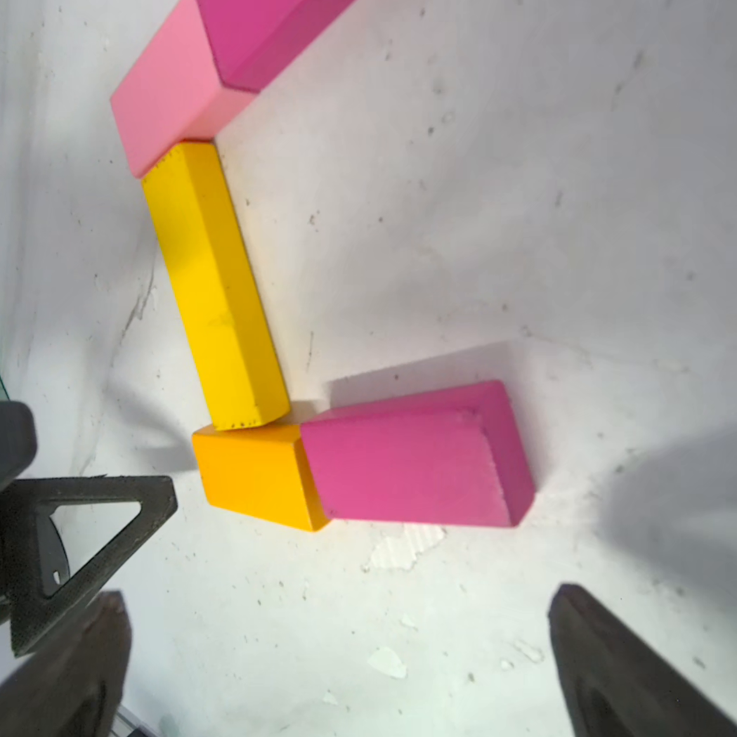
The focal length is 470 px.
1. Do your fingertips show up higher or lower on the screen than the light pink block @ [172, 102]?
Lower.
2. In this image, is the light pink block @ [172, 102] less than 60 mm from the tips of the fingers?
Nope.
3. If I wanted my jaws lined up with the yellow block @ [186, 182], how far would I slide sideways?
Left 49 mm.
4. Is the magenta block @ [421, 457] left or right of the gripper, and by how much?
Right 21 mm.
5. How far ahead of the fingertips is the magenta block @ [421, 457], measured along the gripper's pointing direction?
About 31 mm.
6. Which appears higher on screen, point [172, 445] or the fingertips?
Point [172, 445].
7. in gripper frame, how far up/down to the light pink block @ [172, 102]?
Up 85 mm.
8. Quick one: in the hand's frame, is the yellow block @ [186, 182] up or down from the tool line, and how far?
Up 63 mm.
